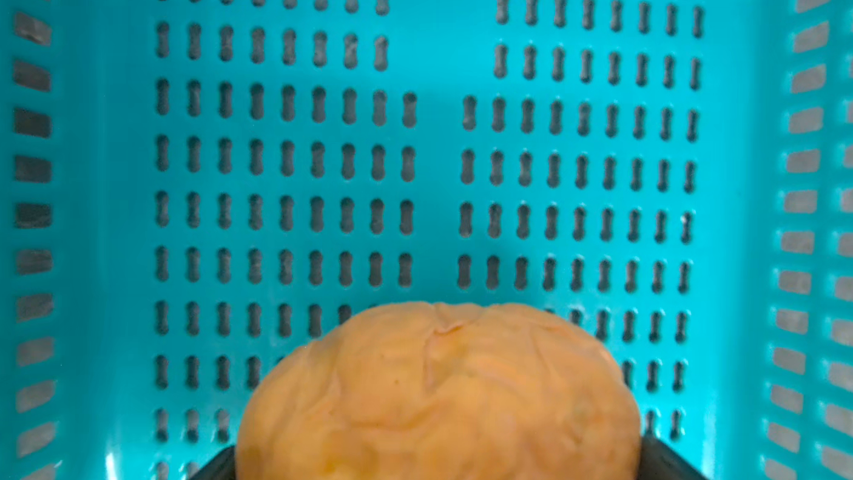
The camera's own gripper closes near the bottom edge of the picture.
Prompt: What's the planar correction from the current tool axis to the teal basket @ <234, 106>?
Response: left: 5.8 centimetres, up: 6.6 centimetres

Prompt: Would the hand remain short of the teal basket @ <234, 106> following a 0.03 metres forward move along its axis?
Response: yes

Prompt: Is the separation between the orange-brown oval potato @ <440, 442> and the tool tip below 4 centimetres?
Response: yes

